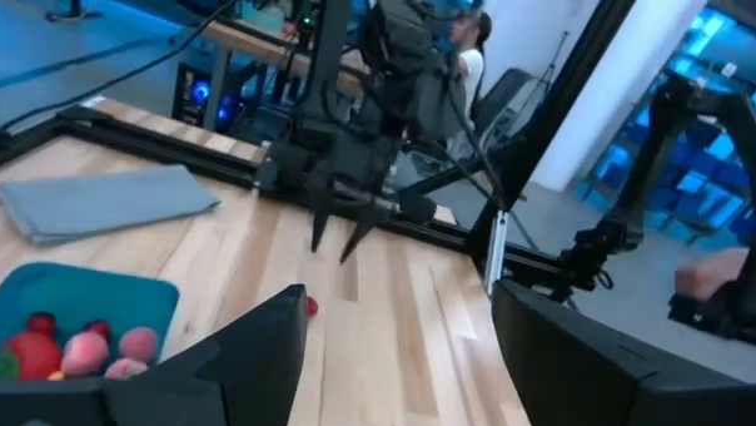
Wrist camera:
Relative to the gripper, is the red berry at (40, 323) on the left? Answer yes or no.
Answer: yes
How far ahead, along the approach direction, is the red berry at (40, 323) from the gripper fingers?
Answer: ~8 in
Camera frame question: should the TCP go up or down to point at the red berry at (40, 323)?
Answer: down
